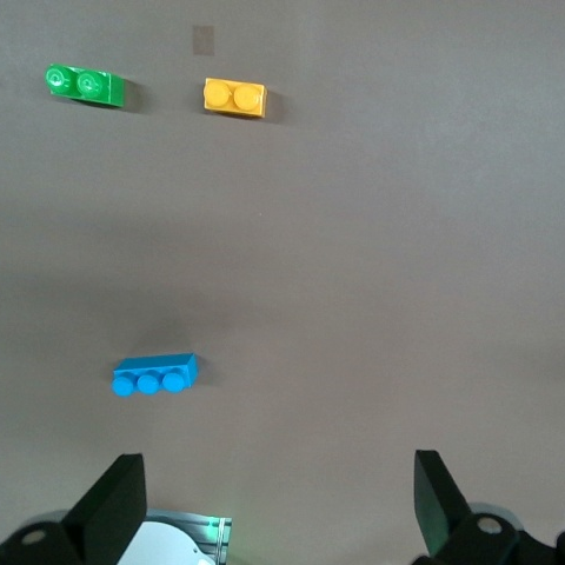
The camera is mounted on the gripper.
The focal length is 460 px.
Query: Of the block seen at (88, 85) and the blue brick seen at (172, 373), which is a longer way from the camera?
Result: blue brick
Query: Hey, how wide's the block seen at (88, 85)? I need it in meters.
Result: 0.032
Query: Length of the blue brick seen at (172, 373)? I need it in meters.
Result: 0.100
